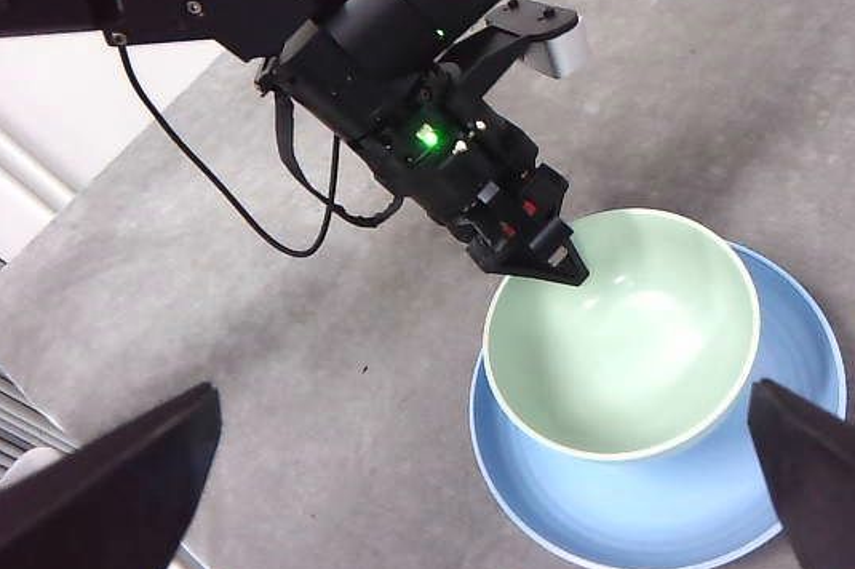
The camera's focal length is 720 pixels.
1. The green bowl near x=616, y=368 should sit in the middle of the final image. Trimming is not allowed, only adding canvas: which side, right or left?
Right
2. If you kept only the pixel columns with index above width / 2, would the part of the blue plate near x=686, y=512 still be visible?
Yes
